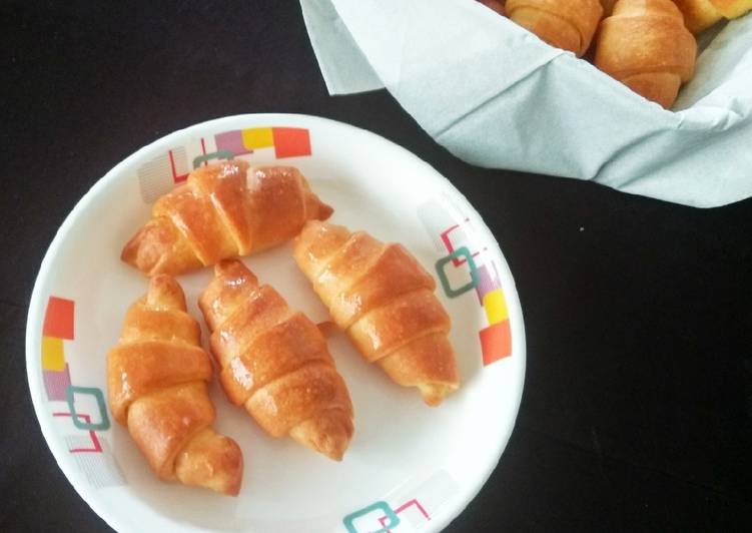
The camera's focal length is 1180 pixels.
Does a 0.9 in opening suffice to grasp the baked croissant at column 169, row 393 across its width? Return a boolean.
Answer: False
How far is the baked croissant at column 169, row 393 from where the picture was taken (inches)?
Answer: Approximately 19 in.
